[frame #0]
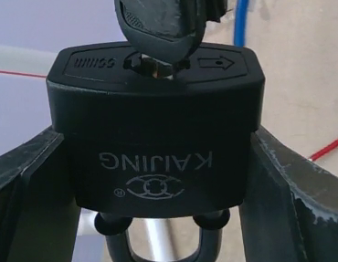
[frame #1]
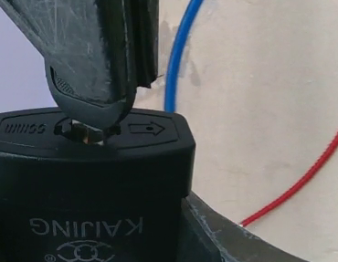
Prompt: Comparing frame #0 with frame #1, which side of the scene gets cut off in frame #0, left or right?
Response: right

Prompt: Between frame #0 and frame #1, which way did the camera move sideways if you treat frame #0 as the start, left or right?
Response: right

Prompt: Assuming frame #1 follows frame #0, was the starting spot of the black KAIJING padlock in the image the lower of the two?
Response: no

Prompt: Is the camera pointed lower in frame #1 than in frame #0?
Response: no

